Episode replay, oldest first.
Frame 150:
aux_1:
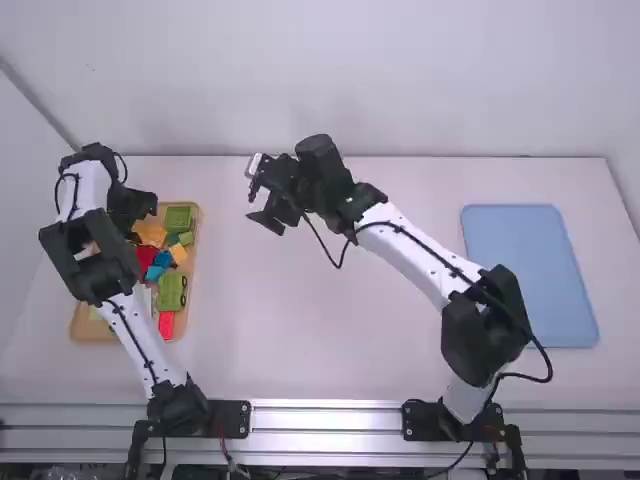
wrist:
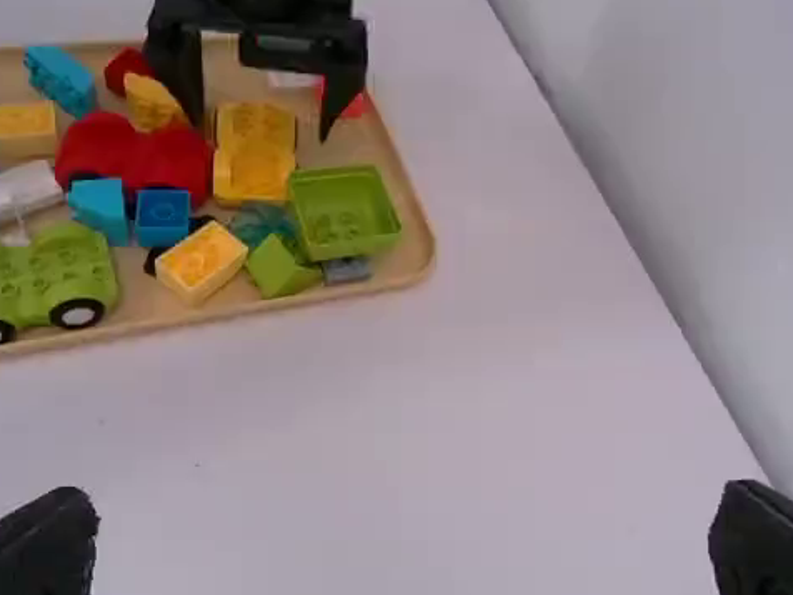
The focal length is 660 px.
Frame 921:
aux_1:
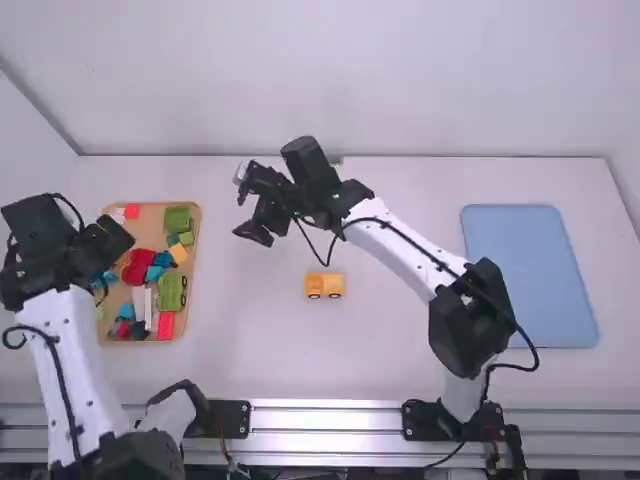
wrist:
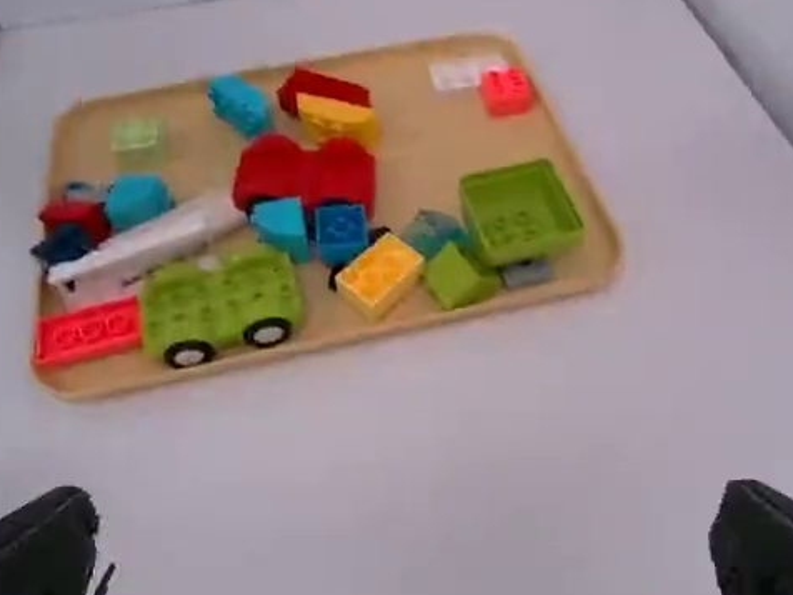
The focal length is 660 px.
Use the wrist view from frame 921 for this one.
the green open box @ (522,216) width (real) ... 7 centimeters
